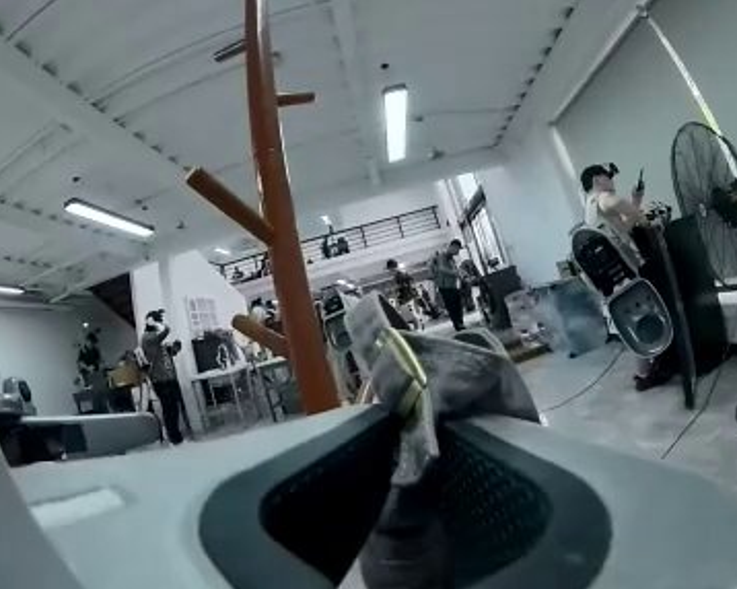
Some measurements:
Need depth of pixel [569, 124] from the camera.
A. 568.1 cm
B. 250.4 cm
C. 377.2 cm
B. 250.4 cm
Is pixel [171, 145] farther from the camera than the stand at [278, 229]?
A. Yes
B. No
A. Yes
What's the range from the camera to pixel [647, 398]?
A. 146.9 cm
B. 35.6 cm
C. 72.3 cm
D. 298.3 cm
A. 146.9 cm
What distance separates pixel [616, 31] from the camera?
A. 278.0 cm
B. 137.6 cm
B. 137.6 cm
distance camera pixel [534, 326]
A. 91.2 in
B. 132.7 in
B. 132.7 in
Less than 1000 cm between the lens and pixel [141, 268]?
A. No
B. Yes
B. Yes
